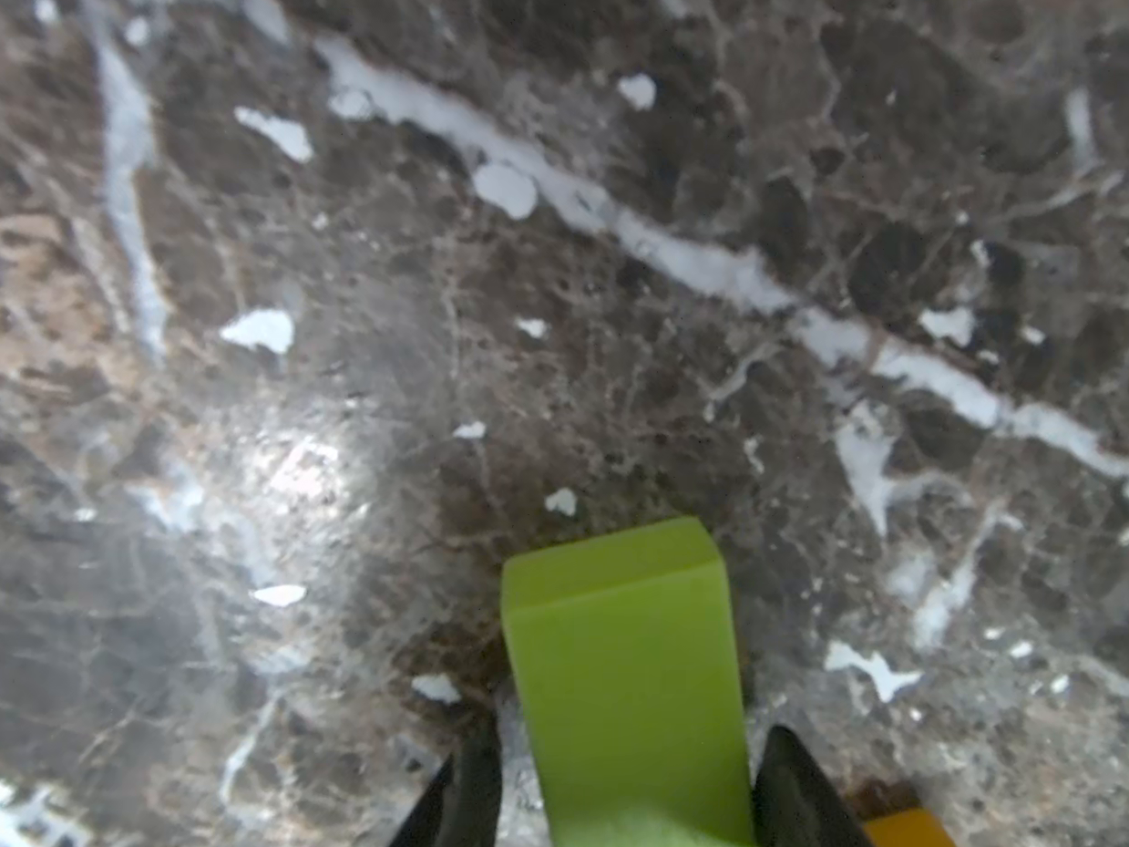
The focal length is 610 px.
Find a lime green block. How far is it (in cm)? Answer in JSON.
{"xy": [617, 608], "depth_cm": 7.9}
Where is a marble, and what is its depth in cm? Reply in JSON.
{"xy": [1024, 243], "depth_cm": 9.2}
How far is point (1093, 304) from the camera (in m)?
0.10
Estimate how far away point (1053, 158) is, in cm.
9.0
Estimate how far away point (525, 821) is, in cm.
10.2
